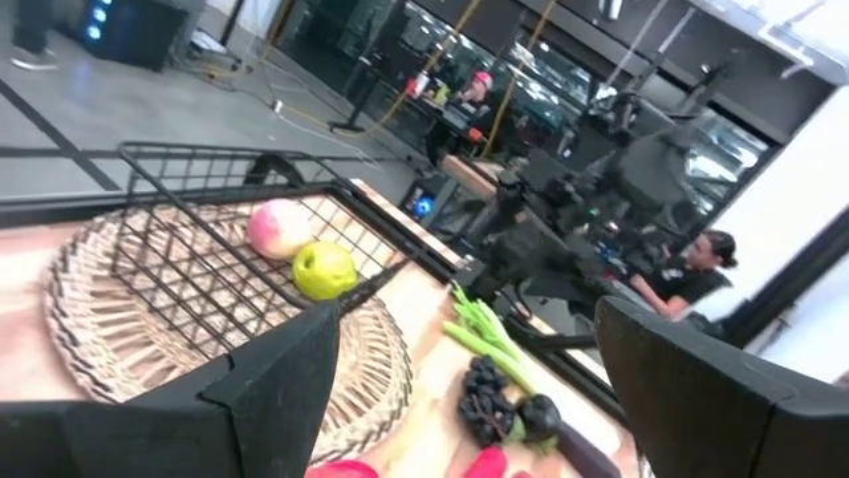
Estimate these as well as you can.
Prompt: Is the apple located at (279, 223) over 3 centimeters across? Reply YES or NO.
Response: YES

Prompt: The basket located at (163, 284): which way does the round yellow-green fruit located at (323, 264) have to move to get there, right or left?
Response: left

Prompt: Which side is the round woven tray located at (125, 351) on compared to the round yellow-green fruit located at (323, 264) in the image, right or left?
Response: left

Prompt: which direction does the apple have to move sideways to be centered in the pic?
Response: right

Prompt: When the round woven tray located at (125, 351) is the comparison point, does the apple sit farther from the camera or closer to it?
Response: farther

